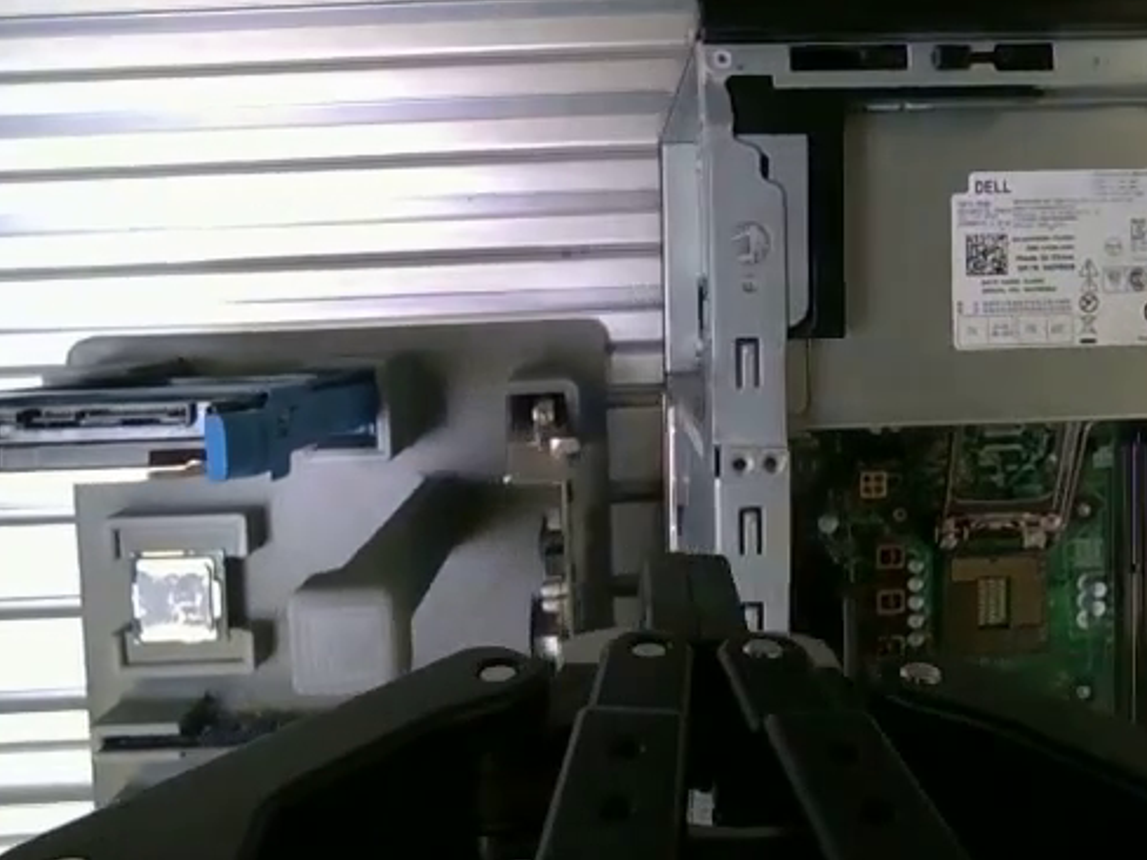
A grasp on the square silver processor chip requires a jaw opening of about 35 mm.
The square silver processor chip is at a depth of 362 mm.
